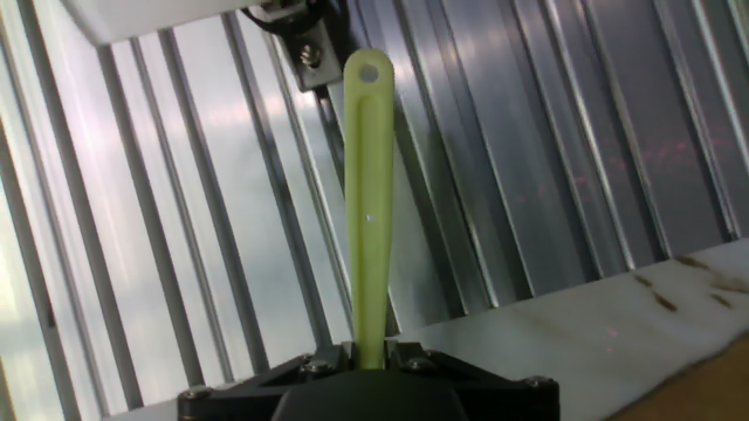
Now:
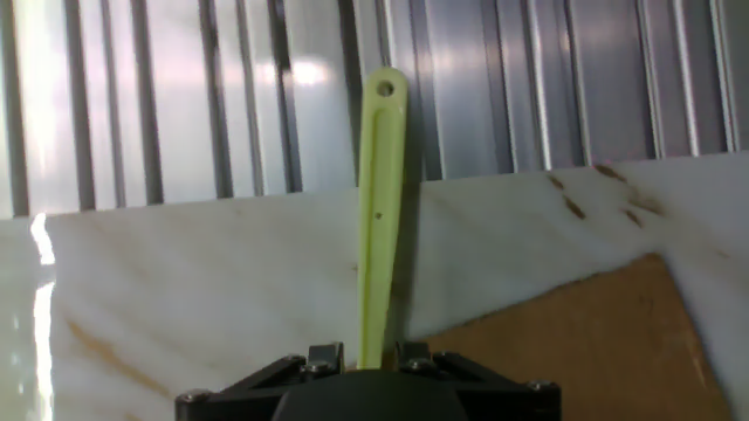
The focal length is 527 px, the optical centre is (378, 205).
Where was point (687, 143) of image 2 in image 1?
out of view
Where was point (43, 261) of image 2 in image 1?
out of view
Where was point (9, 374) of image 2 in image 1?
out of view
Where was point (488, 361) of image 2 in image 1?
out of view
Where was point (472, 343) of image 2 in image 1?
out of view
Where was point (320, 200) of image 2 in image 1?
hidden
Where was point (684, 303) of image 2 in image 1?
out of view
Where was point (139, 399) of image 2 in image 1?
out of view
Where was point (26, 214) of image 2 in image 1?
out of view
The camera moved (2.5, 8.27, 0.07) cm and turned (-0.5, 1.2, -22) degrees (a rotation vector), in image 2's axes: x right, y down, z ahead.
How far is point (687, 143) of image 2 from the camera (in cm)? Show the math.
Match in image 1: out of view, so can't triangulate
Depth by eye ~ 30.2 cm
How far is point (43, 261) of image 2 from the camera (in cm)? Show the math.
Match in image 1: out of view, so can't triangulate
Depth by eye ~ 31.1 cm
